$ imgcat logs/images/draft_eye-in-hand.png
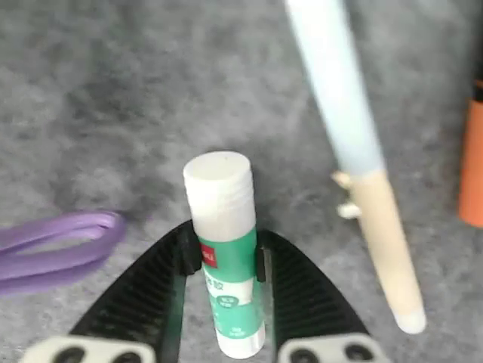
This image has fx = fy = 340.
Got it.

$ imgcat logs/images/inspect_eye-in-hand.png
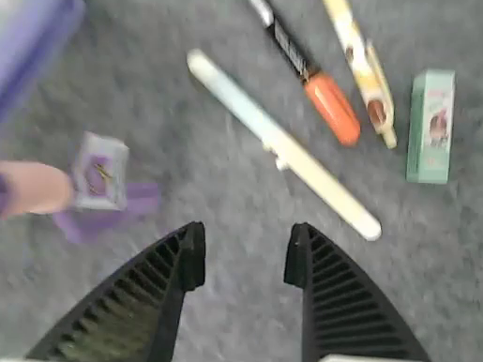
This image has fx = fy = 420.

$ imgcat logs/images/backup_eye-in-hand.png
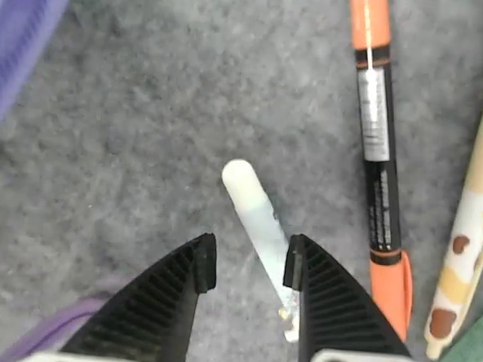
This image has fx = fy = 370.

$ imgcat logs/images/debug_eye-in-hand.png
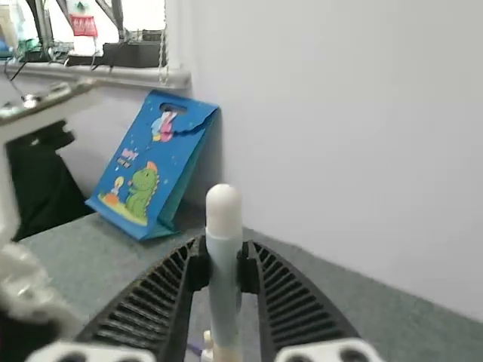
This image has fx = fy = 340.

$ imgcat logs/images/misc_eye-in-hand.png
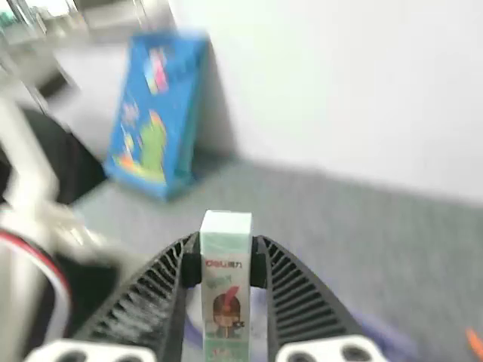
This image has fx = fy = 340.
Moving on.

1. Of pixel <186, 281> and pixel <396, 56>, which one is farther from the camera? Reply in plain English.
For pixel <396, 56> versus pixel <186, 281>, the deeper object is pixel <396, 56>.
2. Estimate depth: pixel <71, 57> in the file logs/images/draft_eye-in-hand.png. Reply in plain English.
As far as I can tell, pixel <71, 57> in the file logs/images/draft_eye-in-hand.png is 3.9 inches from the camera.
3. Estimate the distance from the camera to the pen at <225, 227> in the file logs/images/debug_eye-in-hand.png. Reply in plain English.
The depth of the pen at <225, 227> in the file logs/images/debug_eye-in-hand.png is 4.5 inches.
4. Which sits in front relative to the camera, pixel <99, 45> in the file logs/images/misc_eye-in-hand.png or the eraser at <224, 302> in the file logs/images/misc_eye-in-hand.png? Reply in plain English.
Comparing pixel <99, 45> in the file logs/images/misc_eye-in-hand.png and the eraser at <224, 302> in the file logs/images/misc_eye-in-hand.png, the smaller distance from the camera belongs to the eraser at <224, 302> in the file logs/images/misc_eye-in-hand.png.
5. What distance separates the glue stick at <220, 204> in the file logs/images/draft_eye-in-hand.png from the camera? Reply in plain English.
The glue stick at <220, 204> in the file logs/images/draft_eye-in-hand.png is at a depth of 3.9 inches.
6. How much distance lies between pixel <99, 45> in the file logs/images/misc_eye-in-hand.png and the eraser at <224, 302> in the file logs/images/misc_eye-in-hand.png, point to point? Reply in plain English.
Going straight from pixel <99, 45> in the file logs/images/misc_eye-in-hand.png to the eraser at <224, 302> in the file logs/images/misc_eye-in-hand.png covers 28.6 inches.
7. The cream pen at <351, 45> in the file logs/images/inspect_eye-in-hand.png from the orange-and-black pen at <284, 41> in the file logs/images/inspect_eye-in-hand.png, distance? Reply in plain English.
The straight-line distance between the cream pen at <351, 45> in the file logs/images/inspect_eye-in-hand.png and the orange-and-black pen at <284, 41> in the file logs/images/inspect_eye-in-hand.png is 1.4 inches.
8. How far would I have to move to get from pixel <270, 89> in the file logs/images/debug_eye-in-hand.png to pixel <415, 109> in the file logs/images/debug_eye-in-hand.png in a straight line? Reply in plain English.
Measured in 3D, the distance from pixel <270, 89> in the file logs/images/debug_eye-in-hand.png to pixel <415, 109> in the file logs/images/debug_eye-in-hand.png is 8.2 inches.
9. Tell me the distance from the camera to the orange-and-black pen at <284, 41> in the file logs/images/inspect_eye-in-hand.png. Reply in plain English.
The range from the camera to the orange-and-black pen at <284, 41> in the file logs/images/inspect_eye-in-hand.png is 9.2 inches.
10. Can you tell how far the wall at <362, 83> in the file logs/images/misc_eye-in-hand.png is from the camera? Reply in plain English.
The depth of the wall at <362, 83> in the file logs/images/misc_eye-in-hand.png is 17.1 inches.
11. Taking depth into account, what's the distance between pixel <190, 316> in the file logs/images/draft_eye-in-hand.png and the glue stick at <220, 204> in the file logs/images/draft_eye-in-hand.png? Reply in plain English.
The Euclidean distance from pixel <190, 316> in the file logs/images/draft_eye-in-hand.png to the glue stick at <220, 204> in the file logs/images/draft_eye-in-hand.png measures 3.0 inches.
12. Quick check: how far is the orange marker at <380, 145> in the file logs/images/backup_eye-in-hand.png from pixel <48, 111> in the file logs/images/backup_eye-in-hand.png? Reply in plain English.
The actual distance between the orange marker at <380, 145> in the file logs/images/backup_eye-in-hand.png and pixel <48, 111> in the file logs/images/backup_eye-in-hand.png is close to 4.3 inches.
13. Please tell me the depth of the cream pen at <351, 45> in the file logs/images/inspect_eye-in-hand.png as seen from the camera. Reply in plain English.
The image puts the cream pen at <351, 45> in the file logs/images/inspect_eye-in-hand.png at a depth of 9.1 inches.
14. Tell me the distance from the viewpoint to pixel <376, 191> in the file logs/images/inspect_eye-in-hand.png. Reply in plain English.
Measured from the camera, pixel <376, 191> in the file logs/images/inspect_eye-in-hand.png is 9.5 inches away.
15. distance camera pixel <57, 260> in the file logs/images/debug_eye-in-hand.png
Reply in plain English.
The range from the camera to pixel <57, 260> in the file logs/images/debug_eye-in-hand.png is 20.8 inches.
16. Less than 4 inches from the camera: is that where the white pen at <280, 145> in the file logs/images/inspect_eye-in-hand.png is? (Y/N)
N
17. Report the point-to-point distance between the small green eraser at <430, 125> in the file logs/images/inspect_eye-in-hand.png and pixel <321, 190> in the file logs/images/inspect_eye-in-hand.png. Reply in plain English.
Between the small green eraser at <430, 125> in the file logs/images/inspect_eye-in-hand.png and pixel <321, 190> in the file logs/images/inspect_eye-in-hand.png, the distance is 2.7 inches.
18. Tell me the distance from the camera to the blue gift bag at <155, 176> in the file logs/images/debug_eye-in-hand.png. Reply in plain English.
The distance from the camera to the blue gift bag at <155, 176> in the file logs/images/debug_eye-in-hand.png is 23.2 inches.
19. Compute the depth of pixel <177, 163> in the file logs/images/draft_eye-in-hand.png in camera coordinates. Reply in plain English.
From the lens, pixel <177, 163> in the file logs/images/draft_eye-in-hand.png is about 4.5 inches away.
